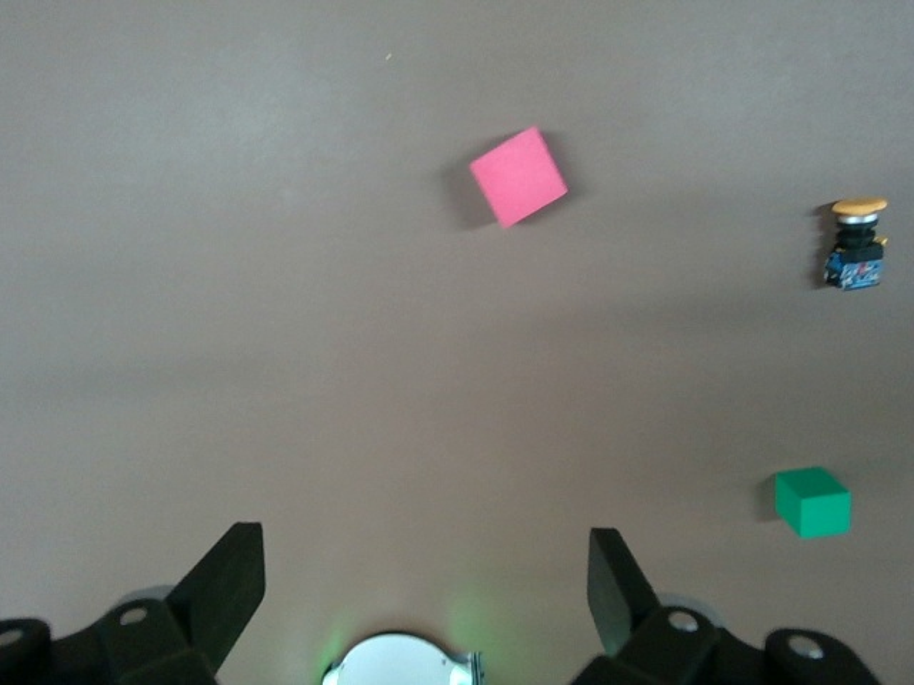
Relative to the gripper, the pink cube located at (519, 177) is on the right.
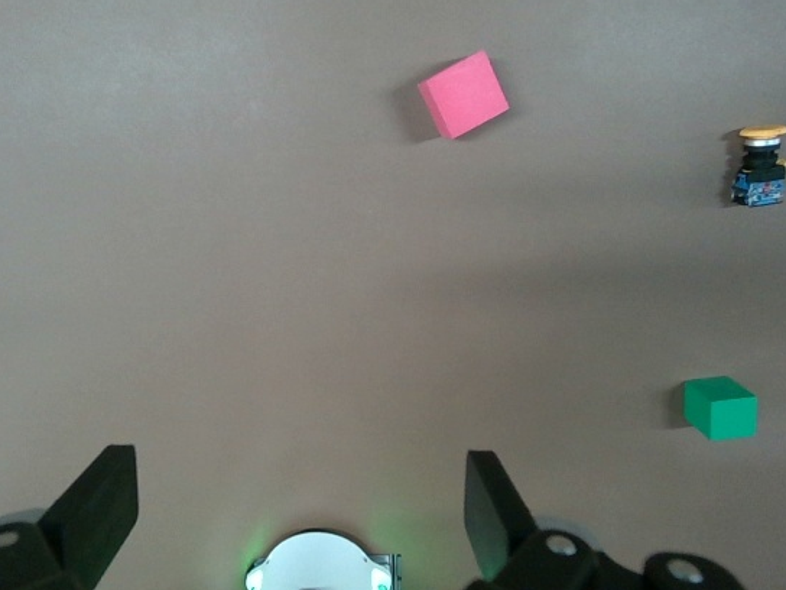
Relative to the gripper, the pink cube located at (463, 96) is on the right.
